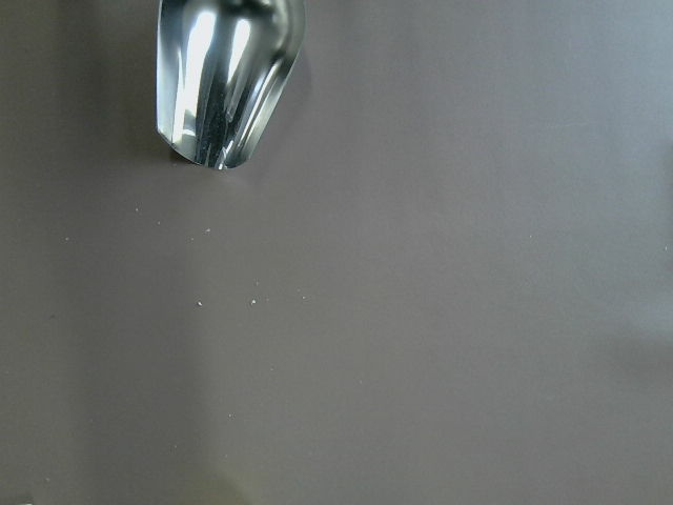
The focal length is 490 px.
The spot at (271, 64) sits 35 centimeters from the camera.
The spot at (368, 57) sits 37 centimeters from the camera.
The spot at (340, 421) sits 38 centimeters from the camera.
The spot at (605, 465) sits 39 centimeters from the camera.
